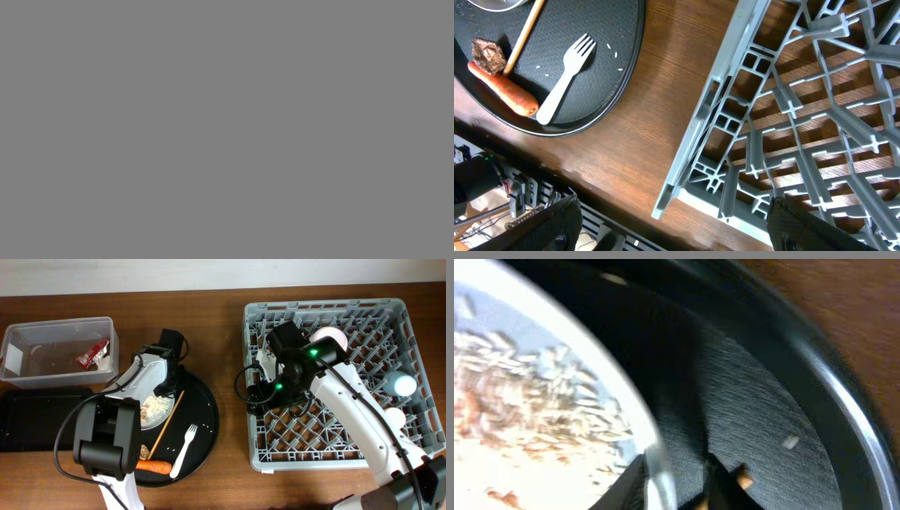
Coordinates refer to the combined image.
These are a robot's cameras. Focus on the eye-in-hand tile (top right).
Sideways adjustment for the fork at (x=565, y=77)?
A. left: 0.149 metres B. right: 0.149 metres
A. left: 0.149 metres
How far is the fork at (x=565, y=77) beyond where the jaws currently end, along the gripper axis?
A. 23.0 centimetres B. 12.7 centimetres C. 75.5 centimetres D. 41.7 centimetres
A. 23.0 centimetres
